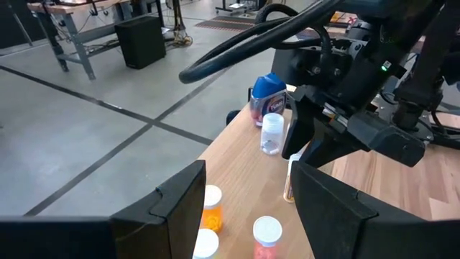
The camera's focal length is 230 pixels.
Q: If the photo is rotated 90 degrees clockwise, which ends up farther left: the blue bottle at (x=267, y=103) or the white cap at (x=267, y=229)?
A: the white cap
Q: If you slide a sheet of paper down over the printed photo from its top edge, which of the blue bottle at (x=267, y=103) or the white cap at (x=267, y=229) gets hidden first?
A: the blue bottle
